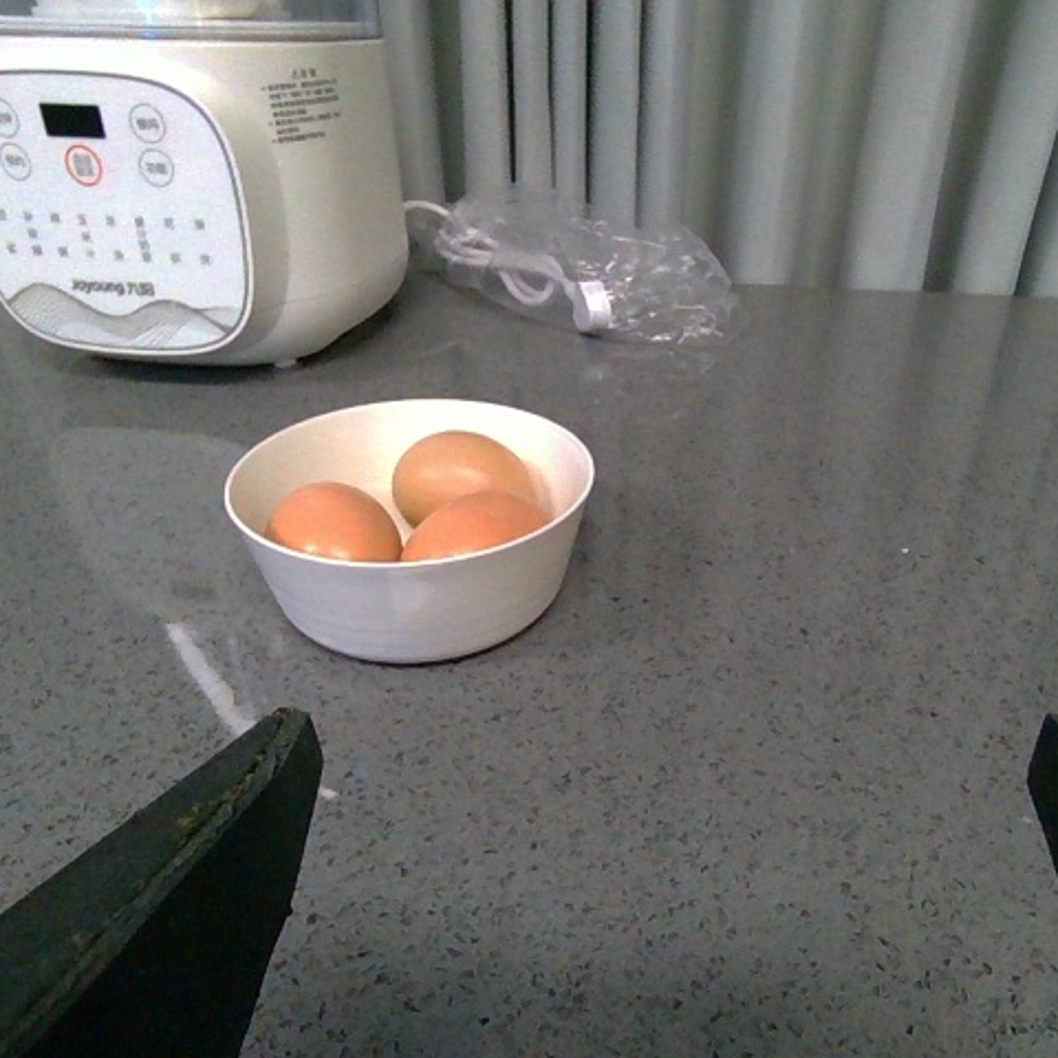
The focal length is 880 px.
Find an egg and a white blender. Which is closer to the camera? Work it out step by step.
Egg: pixel (329, 519), depth ~ 26.7 cm
White blender: pixel (177, 170), depth ~ 40.7 cm
Comparison: 26.7 < 40.7
Answer: egg
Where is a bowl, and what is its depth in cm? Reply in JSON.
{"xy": [446, 607], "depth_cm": 25.4}
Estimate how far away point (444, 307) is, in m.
0.605
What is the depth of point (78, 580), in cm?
31.3
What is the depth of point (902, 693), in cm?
27.0
